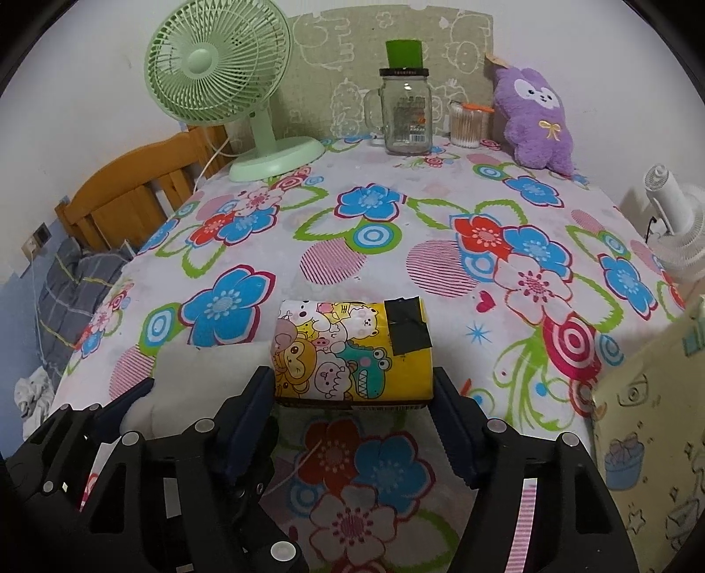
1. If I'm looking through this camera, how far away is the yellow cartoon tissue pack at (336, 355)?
About 115 mm.
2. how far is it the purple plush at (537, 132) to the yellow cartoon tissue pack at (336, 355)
The distance is about 436 mm.
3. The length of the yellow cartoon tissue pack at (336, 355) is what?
Looks like 70 mm.
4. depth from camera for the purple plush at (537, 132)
Approximately 278 mm.
